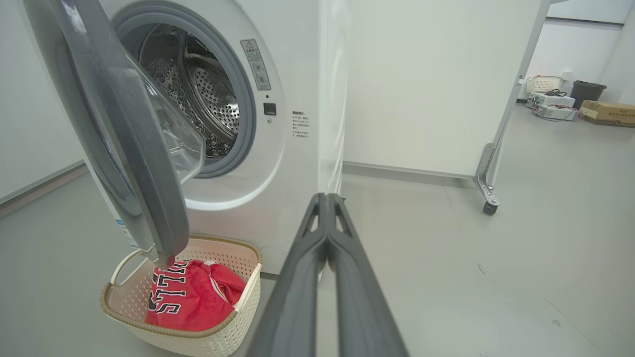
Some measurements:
How far back from the lens is pixel x=462, y=72? Answer in centimetres.
Answer:
85.4 cm
How far is pixel x=476, y=43 from me, looking through this camera? Answer in centimetres.
Answer:
80.4 cm
How far away from the viewer does the basket at x=218, y=336 sit? Answer in centimetres.
Answer:
42.9 cm
Let me know the depth of the clothes at x=188, y=298. Answer in centimetres.
Answer:
49.3 cm
